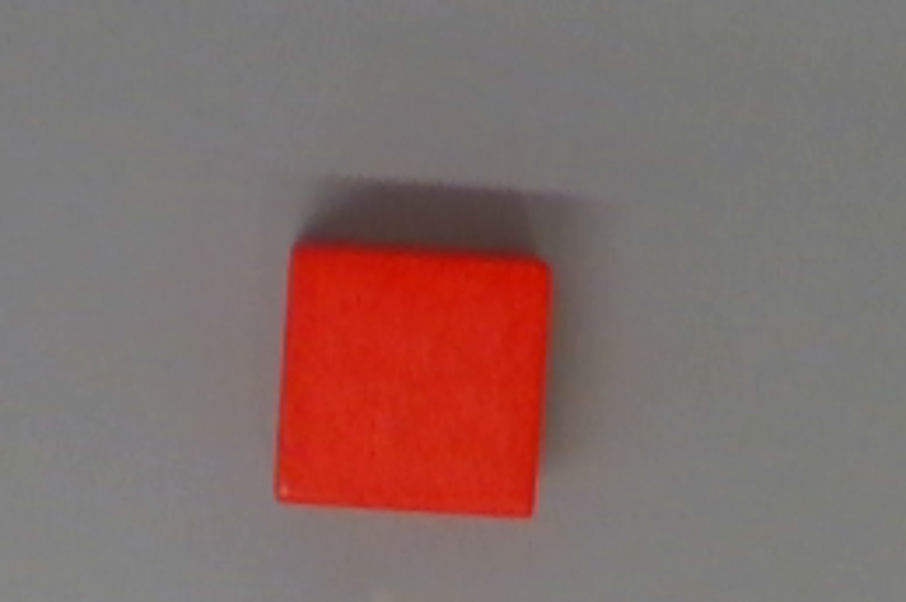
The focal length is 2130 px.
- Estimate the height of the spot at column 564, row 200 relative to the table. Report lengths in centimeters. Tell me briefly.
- Its height is 0.0 cm.
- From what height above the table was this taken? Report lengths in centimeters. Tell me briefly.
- It's 37.6 cm up.
